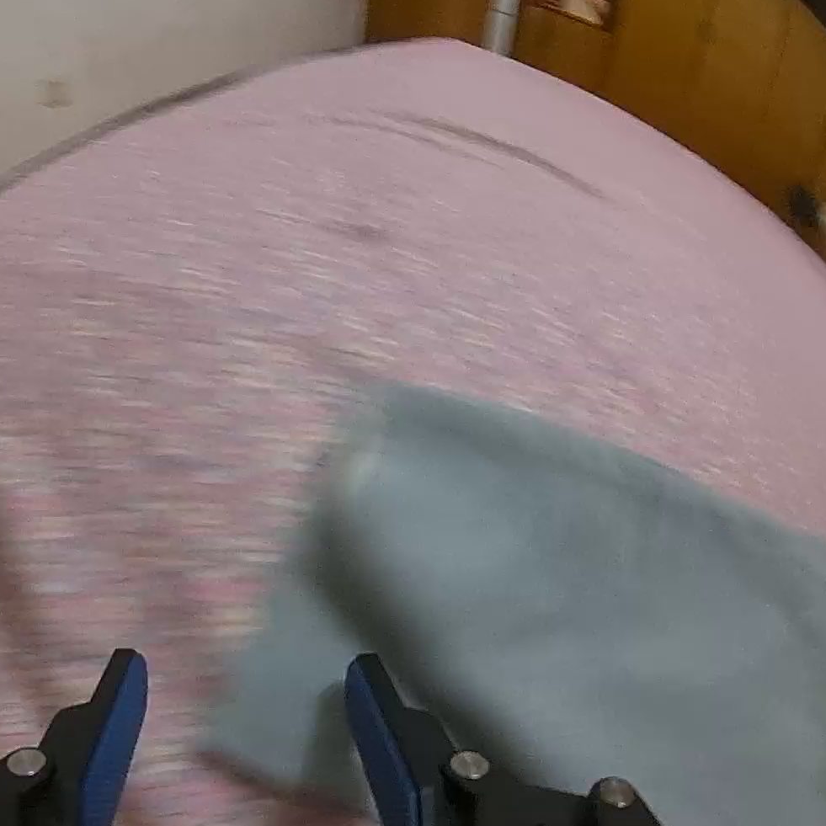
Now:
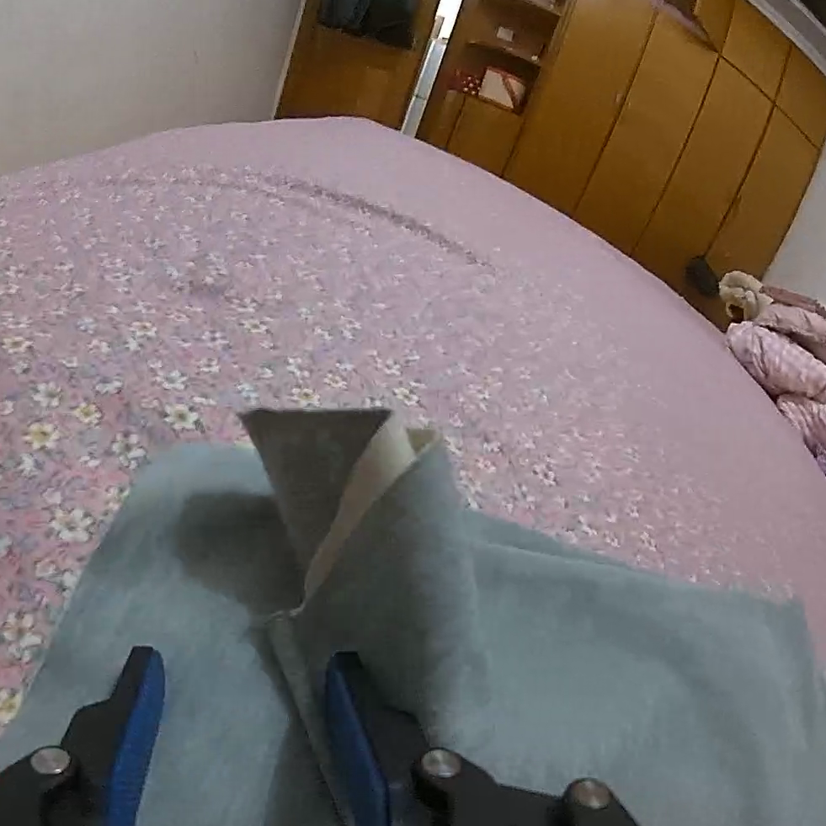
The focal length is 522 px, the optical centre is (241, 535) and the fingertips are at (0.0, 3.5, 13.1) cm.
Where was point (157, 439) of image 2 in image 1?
[359, 379]
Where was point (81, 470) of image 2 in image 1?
[290, 407]
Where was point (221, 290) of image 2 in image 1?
[383, 234]
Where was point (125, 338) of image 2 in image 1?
[304, 282]
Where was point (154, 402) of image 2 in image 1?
[348, 344]
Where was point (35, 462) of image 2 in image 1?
[244, 400]
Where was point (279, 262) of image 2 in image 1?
[425, 203]
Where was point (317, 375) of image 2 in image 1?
[486, 319]
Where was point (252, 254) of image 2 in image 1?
[399, 196]
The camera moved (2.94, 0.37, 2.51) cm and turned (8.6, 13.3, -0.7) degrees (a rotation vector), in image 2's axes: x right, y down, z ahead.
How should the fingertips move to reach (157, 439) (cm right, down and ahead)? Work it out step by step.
Match in image 1: (359, 379)
Lens distortion: too large to triangulate
Estimated depth: about 18.2 cm
Right of the camera = (x - centre x) * depth / focal length = (157 - 241) * 18.2 / 522 = -2.9 cm
Down from the camera = (y - centre y) * depth / focal length = (439 - 535) * 18.2 / 522 = -3.3 cm
From the fingertips = (right, down, depth) - fingertips = (-2.9, -3.3, 18.2) - (0.0, 3.5, 13.1) = (-2.9, -6.8, 5.1) cm
Between the fingers? no
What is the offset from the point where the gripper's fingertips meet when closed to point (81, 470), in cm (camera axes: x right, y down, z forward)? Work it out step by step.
Match in image 1: (290, 407)
Lens distortion: too large to triangulate
Estimated depth: about 16.7 cm
Right of the camera: about -5.3 cm
Down from the camera: about -2.2 cm
From the fingertips = (right, down, depth) - fingertips = (-5.3, -2.2, 16.7) - (0.0, 3.5, 13.1) = (-5.3, -5.7, 3.6) cm
Between the fingers? no
